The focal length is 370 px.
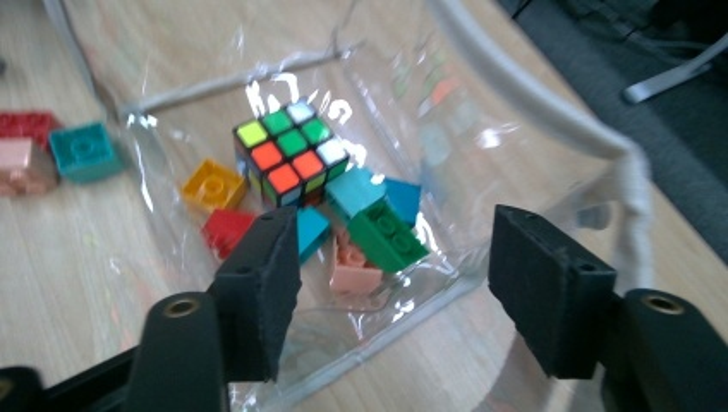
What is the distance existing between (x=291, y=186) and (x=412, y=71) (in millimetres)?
203

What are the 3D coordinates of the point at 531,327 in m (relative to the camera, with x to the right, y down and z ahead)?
(0.037, 0.027, 0.082)

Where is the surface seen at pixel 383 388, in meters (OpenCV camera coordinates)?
(0.013, 0.122, 0.248)

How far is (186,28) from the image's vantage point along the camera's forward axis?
0.33m

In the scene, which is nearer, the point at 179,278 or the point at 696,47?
the point at 179,278

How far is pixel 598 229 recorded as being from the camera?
0.34 m

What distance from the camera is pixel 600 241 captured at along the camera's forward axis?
331mm

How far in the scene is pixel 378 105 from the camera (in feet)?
1.11

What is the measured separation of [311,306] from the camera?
25.9cm

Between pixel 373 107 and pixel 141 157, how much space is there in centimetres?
19.1

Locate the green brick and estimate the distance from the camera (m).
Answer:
[387,236], 0.245 m

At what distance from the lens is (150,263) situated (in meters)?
0.25

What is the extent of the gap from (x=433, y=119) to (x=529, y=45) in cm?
17.1

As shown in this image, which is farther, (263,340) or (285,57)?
(285,57)

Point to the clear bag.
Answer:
(550, 110)

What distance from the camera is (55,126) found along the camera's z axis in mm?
255

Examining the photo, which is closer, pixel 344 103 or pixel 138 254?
pixel 138 254

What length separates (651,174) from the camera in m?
1.29

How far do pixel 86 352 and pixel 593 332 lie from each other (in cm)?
26.5
